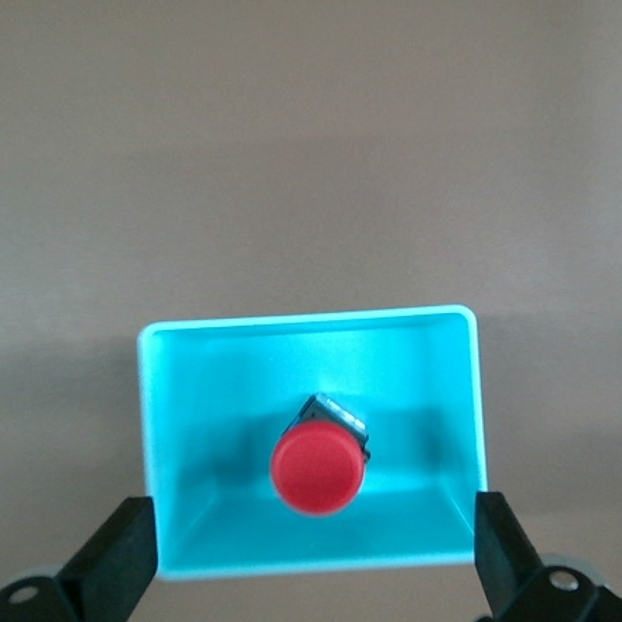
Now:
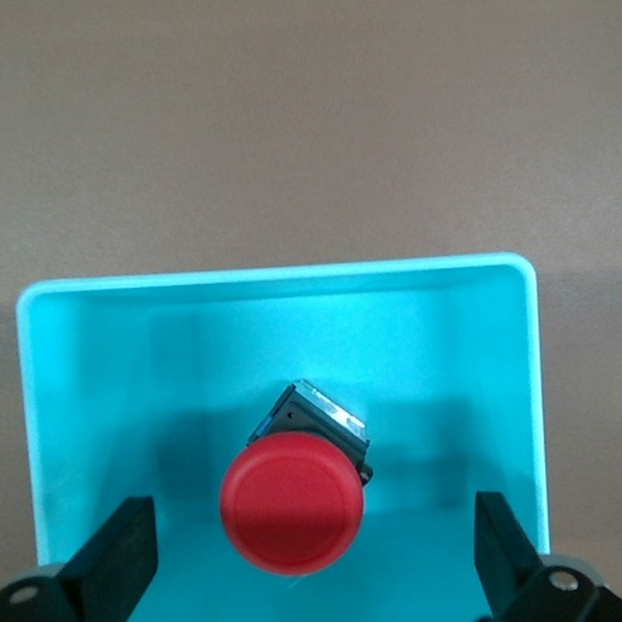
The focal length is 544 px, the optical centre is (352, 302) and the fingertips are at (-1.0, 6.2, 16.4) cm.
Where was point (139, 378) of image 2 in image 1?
[204, 391]
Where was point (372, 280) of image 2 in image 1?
[369, 322]
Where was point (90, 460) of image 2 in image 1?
[175, 447]
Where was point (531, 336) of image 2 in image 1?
[473, 363]
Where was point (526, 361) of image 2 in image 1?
[470, 380]
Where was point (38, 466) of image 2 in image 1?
[151, 446]
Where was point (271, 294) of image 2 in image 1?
[300, 331]
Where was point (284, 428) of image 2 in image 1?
[310, 421]
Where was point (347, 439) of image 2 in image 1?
[352, 432]
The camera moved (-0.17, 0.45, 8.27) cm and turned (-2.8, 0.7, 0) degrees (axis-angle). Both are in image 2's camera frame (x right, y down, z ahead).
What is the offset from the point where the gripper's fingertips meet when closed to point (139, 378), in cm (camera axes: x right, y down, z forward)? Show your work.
In image 1: (204, 391)
Lens distortion: small
With the camera's turn undone = (204, 391) rotated by (2.8, -0.7, 0) degrees = (198, 364)
Shift in x = 198 - 139 = 59 px
Pixels from centre = 198 - 352 = -154 px
Depth = (focal length * move right - pixels from centre * move ahead) / shift = (544 * (-0.17) - (-154) * 8.27) / 59 = (-92.48 - (-1273.58)) / 59 = 1181.1 / 59 = 20.0 cm
Right of the camera = (x - centre x) * depth / focal length = (139 - 352) * 20.0 / 544 = -7.8 cm
Down from the camera = (y - centre y) * depth / focal length = (378 - 302) * 20.0 / 544 = 2.8 cm
From the fingertips = (right, down, depth) - fingertips = (-7.8, 2.8, 20.0) - (-1.0, 6.2, 16.4) = (-6.8, -3.4, 3.6) cm
Is that point where the fingertips would close? no
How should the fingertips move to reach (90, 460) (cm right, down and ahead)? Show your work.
In image 1: (175, 447)
Lens distortion: small
With the camera's turn undone = (175, 447) rotated by (2.8, -0.7, 0) degrees = (170, 419)
Shift in x = 170 - 90 = 80 px
Pixels from centre = 170 - 352 = -182 px
Depth = (focal length * move right - pixels from centre * move ahead) / shift = (544 * (-0.17) - (-182) * 8.27) / 80 = (-92.48 - (-1505.14)) / 80 = 1412.66 / 80 = 17.7 cm
Right of the camera = (x - centre x) * depth / focal length = (90 - 352) * 17.7 / 544 = -8.5 cm
Down from the camera = (y - centre y) * depth / focal length = (460 - 302) * 17.7 / 544 = 5.1 cm
From the fingertips = (right, down, depth) - fingertips = (-8.5, 5.1, 17.7) - (-1.0, 6.2, 16.4) = (-7.5, -1.1, 1.3) cm
Is that point where the fingertips would close? no
